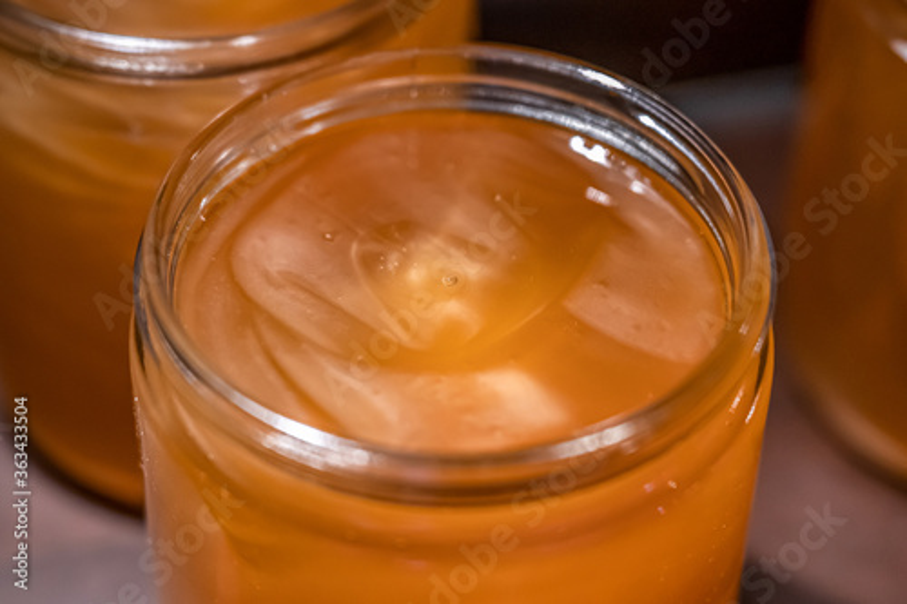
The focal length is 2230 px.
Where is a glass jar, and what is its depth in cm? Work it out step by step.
Location: (454, 341)
Opposite edges: (133, 358), (764, 331)
Apparent size = sqrt((764 - 133)^2 + (358 - 331)^2) = 632 px
Physical size ≈ 8.0 cm
Depth = focal length * physical size / apparent size = 2230 * 8.0 / 632 = 28.2 cm
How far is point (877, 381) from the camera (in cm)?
37.2
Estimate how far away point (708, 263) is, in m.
0.30
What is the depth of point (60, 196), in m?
0.34
